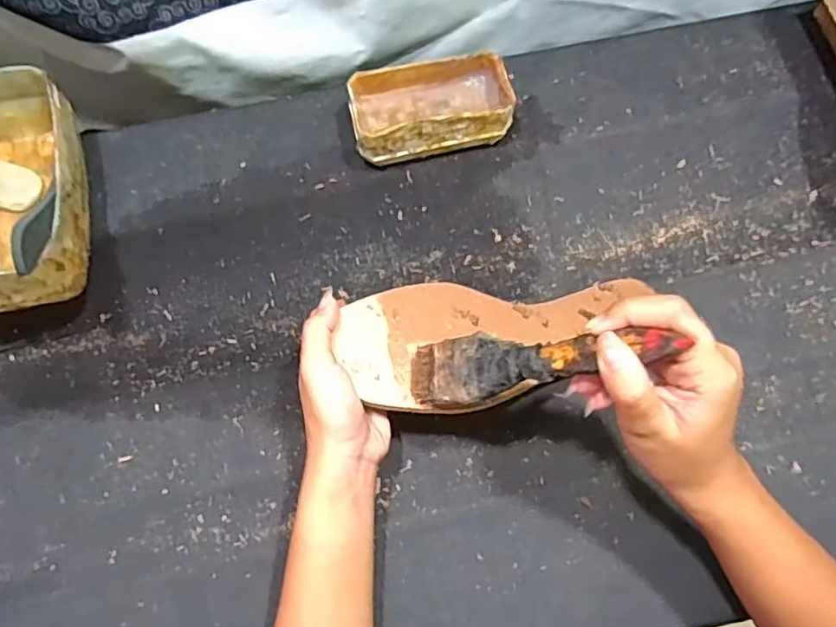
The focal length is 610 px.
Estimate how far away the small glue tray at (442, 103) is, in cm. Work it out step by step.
Opposite edges: (351, 125), (515, 94)
Physical size parallel to the image plane ≈ 13.5 cm
Apparent size = √((515 - 351)² + (125 - 94)²) = 167 px
Depth = focal length · physical size / apparent size = 610 · 13.5 / 167 = 49.3 cm
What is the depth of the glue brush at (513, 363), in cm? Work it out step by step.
Opposite edges: (410, 383), (690, 336)
Physical size parallel to the image plane ≈ 14.8 cm
Apparent size = √((690 - 410)² + (383 - 336)²) = 284 px
Depth = focal length · physical size / apparent size = 610 · 14.8 / 284 = 31.8 cm
